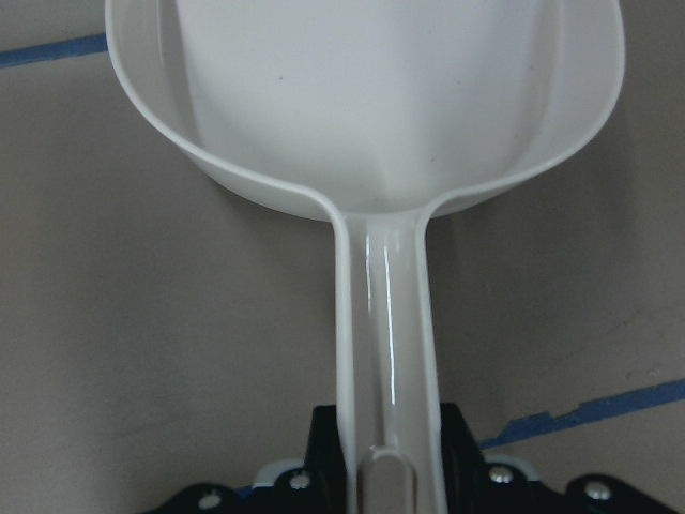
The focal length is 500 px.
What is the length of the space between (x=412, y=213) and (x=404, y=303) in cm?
3.0

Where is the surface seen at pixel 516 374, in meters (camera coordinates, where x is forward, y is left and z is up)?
(0.246, -0.085, -0.057)

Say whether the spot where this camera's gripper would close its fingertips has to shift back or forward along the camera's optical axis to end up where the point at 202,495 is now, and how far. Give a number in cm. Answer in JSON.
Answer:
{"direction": "back", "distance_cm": 5.6}

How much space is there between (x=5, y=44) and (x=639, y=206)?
33.7cm

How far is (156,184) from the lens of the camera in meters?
0.246

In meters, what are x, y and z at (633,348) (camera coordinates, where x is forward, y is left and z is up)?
(0.252, -0.146, -0.045)

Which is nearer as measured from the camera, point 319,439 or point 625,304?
point 319,439

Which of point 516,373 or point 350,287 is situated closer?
point 350,287

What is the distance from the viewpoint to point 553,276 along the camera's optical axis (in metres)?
0.253

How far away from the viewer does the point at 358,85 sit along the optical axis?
0.243m

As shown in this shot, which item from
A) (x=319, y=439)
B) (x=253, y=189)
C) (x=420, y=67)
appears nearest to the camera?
(x=319, y=439)

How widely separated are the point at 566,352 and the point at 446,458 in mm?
141

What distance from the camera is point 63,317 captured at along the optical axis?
9.31 inches

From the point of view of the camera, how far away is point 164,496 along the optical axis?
23.0cm

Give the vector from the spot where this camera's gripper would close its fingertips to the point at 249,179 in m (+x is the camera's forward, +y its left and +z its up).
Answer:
(0.006, 0.044, 0.084)

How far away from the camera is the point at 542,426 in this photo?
0.801 feet

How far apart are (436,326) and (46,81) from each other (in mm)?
231

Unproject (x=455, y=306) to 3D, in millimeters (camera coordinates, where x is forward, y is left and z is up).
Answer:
(249, -55, -24)

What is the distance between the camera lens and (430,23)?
25.1 cm

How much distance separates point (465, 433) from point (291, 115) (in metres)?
0.165

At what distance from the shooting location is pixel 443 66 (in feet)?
0.810

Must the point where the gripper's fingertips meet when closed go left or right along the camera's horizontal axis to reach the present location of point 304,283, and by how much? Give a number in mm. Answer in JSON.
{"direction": "left", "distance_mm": 33}

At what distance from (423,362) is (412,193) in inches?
4.24

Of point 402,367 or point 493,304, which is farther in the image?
point 493,304

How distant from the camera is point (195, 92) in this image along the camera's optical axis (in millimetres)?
227

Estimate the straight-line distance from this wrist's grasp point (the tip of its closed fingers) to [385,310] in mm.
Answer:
41

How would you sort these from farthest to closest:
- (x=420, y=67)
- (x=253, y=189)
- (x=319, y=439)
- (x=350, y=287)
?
(x=420, y=67) → (x=253, y=189) → (x=350, y=287) → (x=319, y=439)
